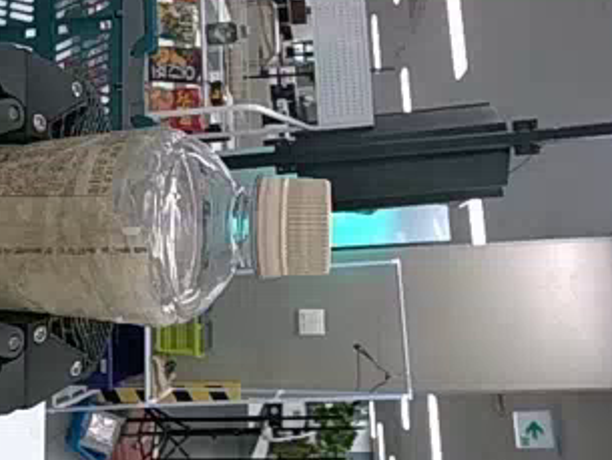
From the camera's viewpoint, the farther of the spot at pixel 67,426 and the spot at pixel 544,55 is the spot at pixel 544,55.
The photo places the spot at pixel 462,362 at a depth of 2.09 metres.
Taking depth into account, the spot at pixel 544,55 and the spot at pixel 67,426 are 3.58 metres apart.
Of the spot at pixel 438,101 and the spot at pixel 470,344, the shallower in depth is the spot at pixel 470,344.
